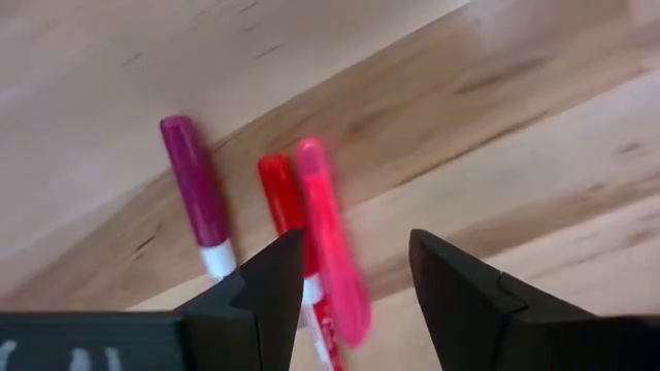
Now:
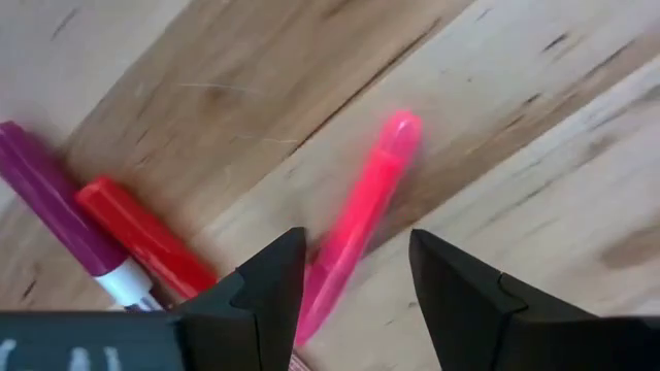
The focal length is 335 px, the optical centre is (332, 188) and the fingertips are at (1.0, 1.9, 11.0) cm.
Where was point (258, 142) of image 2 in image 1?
[377, 169]
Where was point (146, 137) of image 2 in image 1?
[291, 146]
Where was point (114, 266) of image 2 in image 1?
[216, 243]
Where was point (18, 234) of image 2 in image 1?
[158, 197]
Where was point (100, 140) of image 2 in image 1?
[251, 143]
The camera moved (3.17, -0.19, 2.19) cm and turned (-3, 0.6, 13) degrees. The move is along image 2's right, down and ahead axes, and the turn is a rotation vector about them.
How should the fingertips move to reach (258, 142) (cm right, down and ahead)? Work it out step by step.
In image 1: (377, 169)
Lens distortion: small
With the camera's turn undone = (377, 169) rotated by (3, -0.6, -13) degrees = (366, 142)
Parallax in x = 366 - 258 = 108 px
Pixels from centre = 366 - 332 = 34 px
Depth = (focal length * move right - pixels from centre * move ahead) / parallax = (335 * 3.17 - 34 * 2.19) / 108 = (1061.95 - 74.46) / 108 = 987.49 / 108 = 9.1 cm
Right of the camera = (x - centre x) * depth / focal length = (258 - 332) * 9.1 / 335 = -2.0 cm
Down from the camera = (y - centre y) * depth / focal length = (142 - 188) * 9.1 / 335 = -1.2 cm
Offset = (right, down, depth) - fingertips = (-2.0, -1.2, 9.1) - (1.0, 1.9, 11.0) = (-3.0, -3.1, -1.9) cm
If I closed now, would that point be between the fingertips? no
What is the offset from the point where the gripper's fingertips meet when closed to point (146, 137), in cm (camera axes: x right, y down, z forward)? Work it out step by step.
In image 1: (291, 146)
Lens distortion: small
With the camera's turn undone = (291, 146) rotated by (3, -0.6, -13) degrees = (277, 139)
Parallax in x = 277 - 146 = 131 px
Pixels from centre = 277 - 332 = -55 px
Depth = (focal length * move right - pixels from centre * move ahead) / parallax = (335 * 3.17 - (-55) * 2.19) / 131 = (1061.95 - (-120.45)) / 131 = 1182.4 / 131 = 9.0 cm
Right of the camera = (x - centre x) * depth / focal length = (146 - 332) * 9.0 / 335 = -5.0 cm
Down from the camera = (y - centre y) * depth / focal length = (137 - 188) * 9.0 / 335 = -1.4 cm
Offset = (right, down, depth) - fingertips = (-5.0, -1.4, 9.0) - (1.0, 1.9, 11.0) = (-6.0, -3.3, -2.0) cm
If I closed now, would that point be between the fingertips? no
